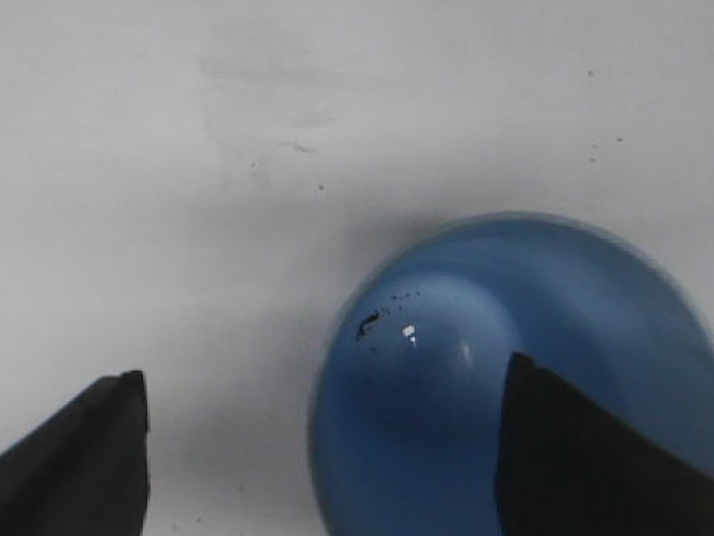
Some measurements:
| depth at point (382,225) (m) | 0.211 |
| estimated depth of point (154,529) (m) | 0.204 |
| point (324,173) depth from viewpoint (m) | 0.209 |
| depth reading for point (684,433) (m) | 0.150 |
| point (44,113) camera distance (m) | 0.201 |
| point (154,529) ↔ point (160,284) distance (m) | 0.067 |
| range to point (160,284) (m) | 0.204 |
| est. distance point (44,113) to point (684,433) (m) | 0.174 |
